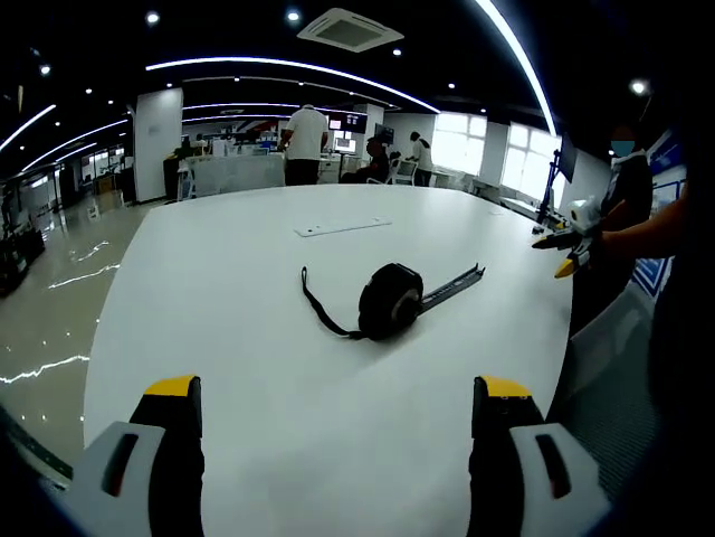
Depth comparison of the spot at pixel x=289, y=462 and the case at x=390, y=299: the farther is the case at x=390, y=299.
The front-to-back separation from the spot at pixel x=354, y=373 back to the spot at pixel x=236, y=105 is 466.1 cm.
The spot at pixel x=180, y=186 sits 274.8 cm from the camera.
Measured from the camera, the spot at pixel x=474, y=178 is 509.5 cm away.
